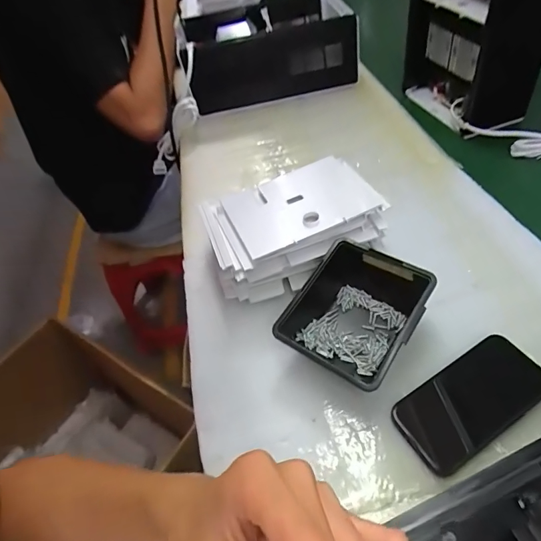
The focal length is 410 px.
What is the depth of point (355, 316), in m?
0.405
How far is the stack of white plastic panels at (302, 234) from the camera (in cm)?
51.8
